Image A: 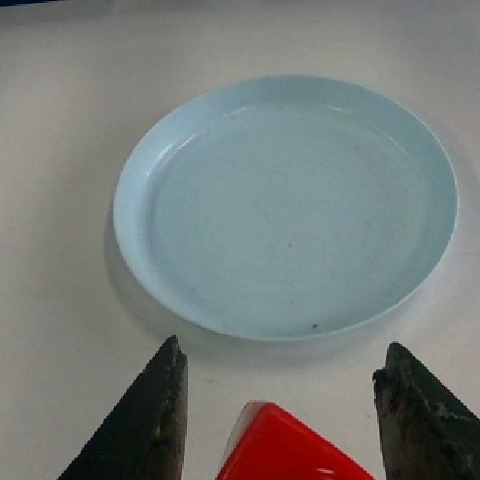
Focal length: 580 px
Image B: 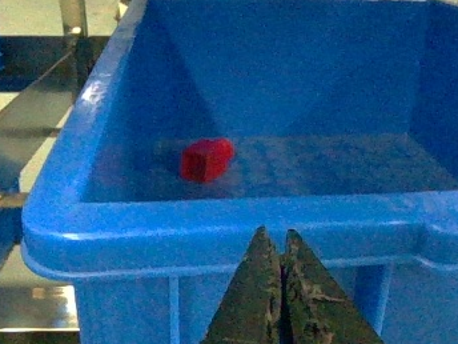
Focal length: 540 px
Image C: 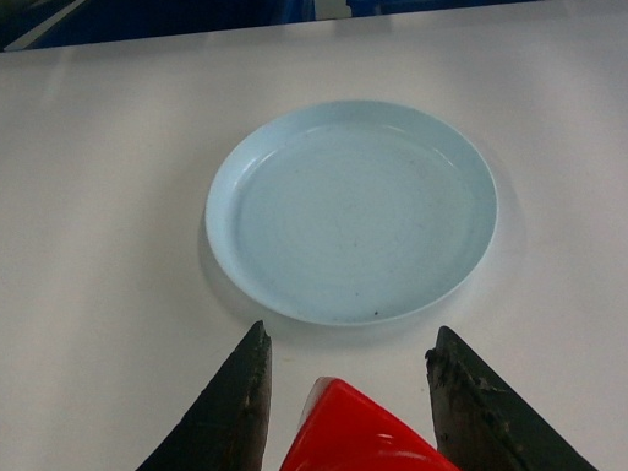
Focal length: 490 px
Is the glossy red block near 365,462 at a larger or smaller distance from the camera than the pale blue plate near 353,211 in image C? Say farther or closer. closer
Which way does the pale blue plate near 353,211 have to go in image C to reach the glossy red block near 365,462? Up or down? down
